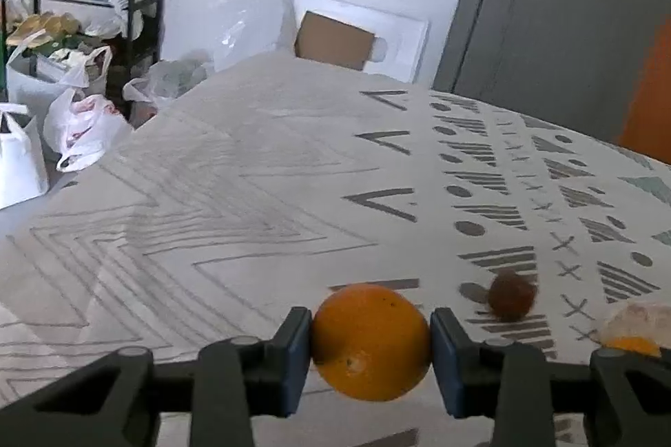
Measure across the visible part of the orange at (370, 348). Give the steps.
Actual size ~ 3.2 cm
Edges: (370, 284), (370, 400)
Size in the image = 400 - 284 = 116 px
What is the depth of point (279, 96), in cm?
40.5
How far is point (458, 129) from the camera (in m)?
0.427
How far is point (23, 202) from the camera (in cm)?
123.8
